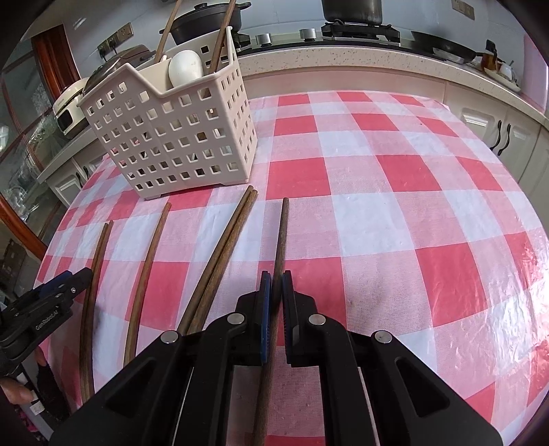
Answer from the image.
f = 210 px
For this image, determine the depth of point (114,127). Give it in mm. 139 mm.
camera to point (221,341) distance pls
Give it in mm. 62 mm.
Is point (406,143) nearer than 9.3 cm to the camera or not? No.
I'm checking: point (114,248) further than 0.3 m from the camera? No.
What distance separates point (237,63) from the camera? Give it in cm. 15.8 cm.
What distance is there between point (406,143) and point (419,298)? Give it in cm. 18.6 cm.
